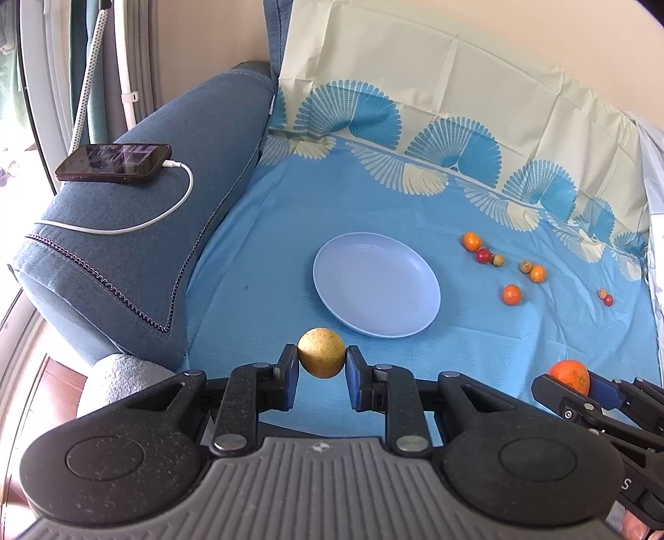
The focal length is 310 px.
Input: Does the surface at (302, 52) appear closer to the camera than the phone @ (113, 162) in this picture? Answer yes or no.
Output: No.
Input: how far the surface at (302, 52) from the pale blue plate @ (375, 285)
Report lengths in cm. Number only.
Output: 55.2
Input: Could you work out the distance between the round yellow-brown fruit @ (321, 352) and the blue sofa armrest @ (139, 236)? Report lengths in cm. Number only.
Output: 25.3
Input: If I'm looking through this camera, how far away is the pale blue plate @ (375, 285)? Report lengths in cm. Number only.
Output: 46.3
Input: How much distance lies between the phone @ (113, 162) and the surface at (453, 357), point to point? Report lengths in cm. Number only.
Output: 52.3
